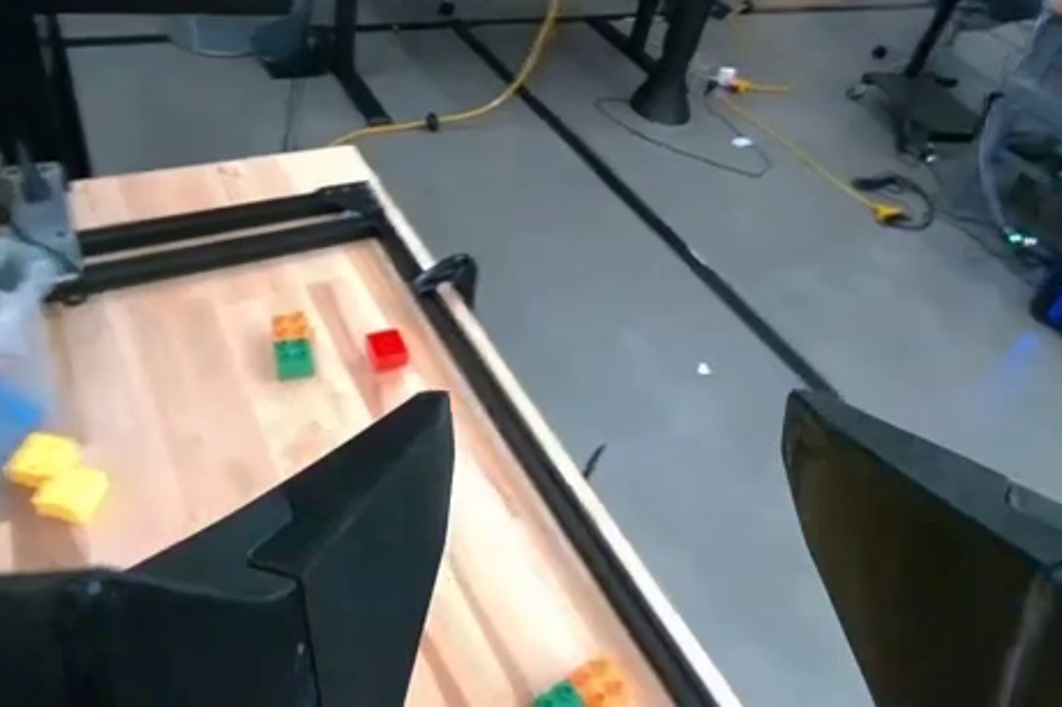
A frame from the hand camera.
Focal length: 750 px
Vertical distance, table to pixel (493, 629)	0 centimetres.
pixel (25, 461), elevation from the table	3 centimetres.
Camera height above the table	54 centimetres.
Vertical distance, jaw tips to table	46 centimetres.
